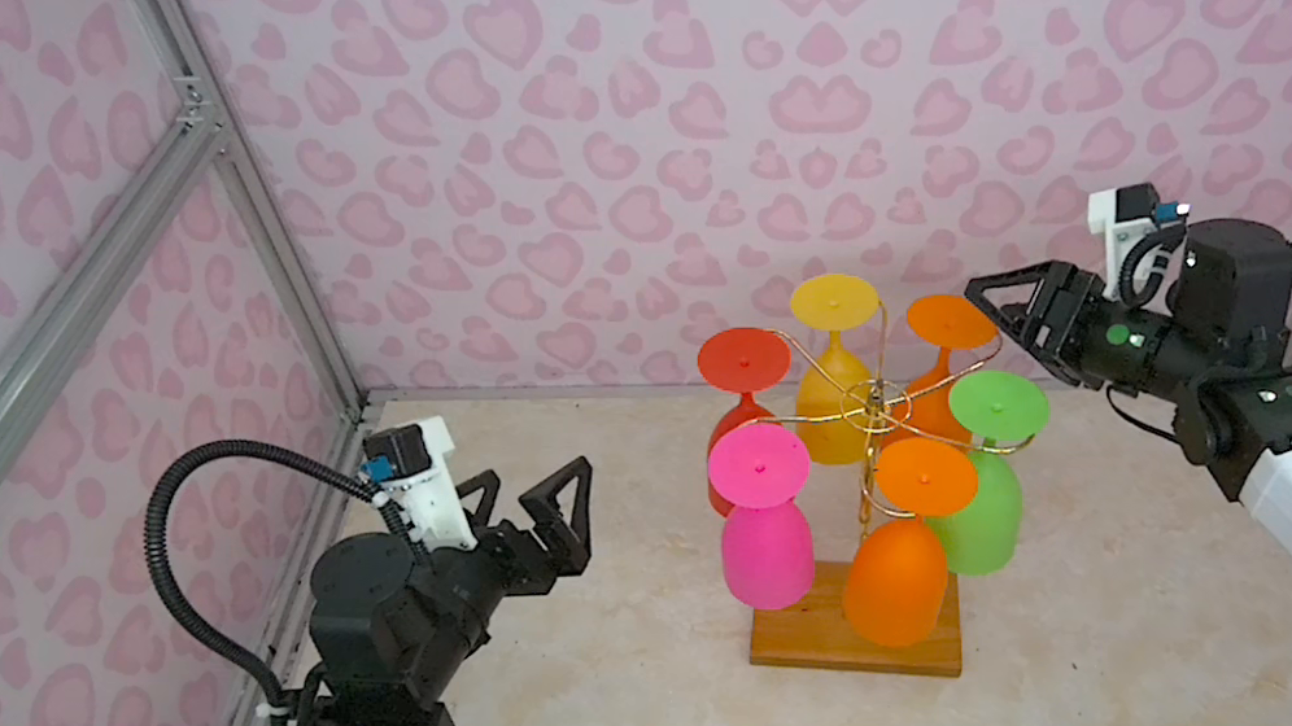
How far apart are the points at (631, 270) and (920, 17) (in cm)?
41.6
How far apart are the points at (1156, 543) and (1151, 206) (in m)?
0.49
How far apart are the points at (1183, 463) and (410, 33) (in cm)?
95.6
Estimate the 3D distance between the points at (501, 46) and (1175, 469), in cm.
86.9
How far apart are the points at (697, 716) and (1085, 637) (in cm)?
40.9
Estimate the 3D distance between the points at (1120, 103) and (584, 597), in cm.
75.1
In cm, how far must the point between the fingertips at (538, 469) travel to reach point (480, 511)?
5.8
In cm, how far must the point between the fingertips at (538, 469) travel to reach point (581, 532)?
8.3
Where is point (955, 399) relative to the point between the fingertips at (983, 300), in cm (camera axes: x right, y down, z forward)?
-3.0, 8.3, -3.5
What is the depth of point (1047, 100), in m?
0.98
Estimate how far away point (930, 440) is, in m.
0.75
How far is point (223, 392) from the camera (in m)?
1.00
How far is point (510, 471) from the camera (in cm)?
115.2
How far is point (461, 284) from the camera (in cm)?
113.5
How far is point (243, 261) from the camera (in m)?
1.04
